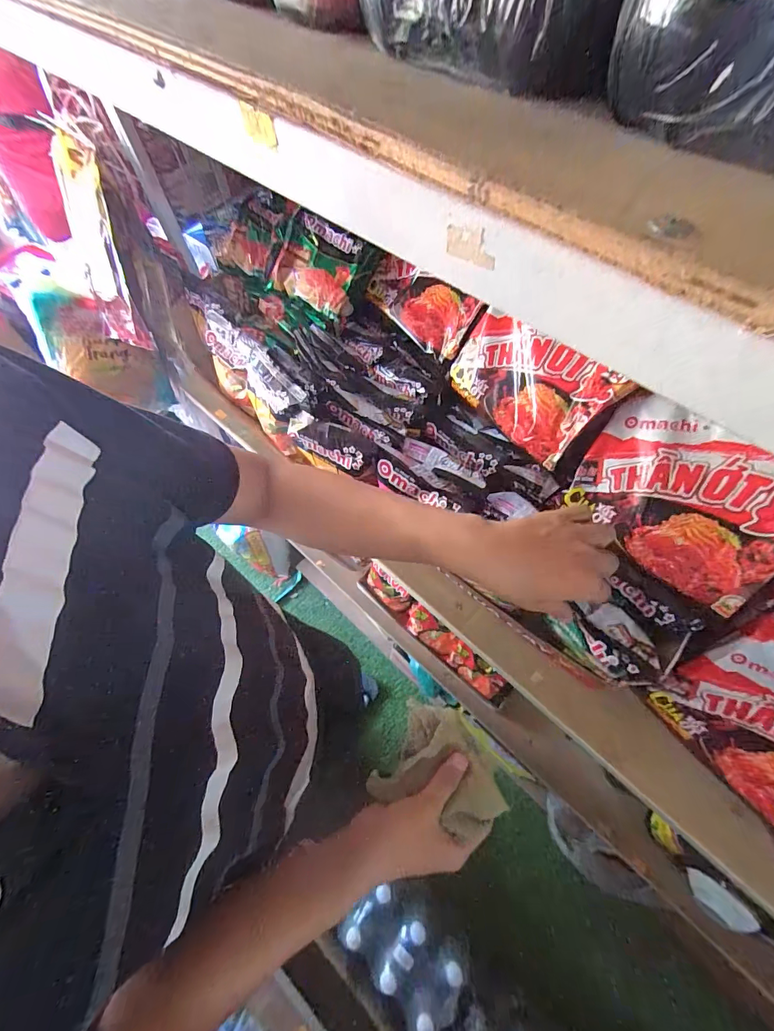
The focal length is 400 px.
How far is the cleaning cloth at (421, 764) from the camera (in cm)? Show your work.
Edge pixels: (373, 771), (491, 830)
Physical size ≈ 12.8 cm
Apparent size = √((491 - 373)² + (830 - 771)²) = 132 px
Distance from the camera = focal length × physical size / apparent size = 400 × 12.8 / 132 = 38.8 cm
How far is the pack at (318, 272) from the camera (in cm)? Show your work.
Edge pixels: (274, 265), (353, 307)
Physical size ≈ 12.0 cm
Apparent size = √((353 - 274)² + (307 - 265)²) = 89 px
Distance from the camera = focal length × physical size / apparent size = 400 × 12.0 / 89 = 53.9 cm
